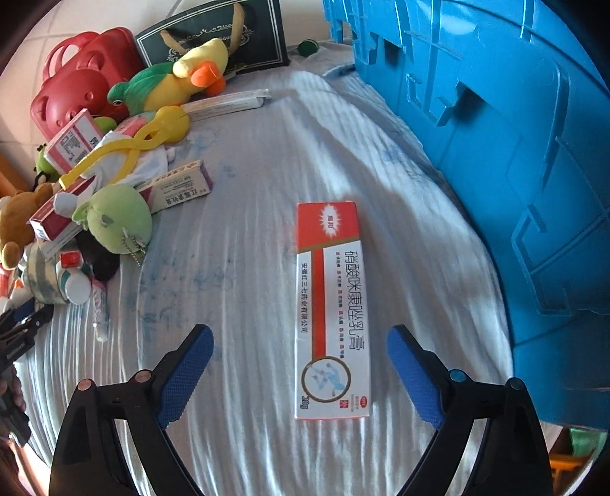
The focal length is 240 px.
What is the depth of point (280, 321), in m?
0.144
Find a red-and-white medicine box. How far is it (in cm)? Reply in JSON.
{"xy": [331, 305], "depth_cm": 12.6}
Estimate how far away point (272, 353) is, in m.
0.135
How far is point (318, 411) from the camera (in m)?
0.104
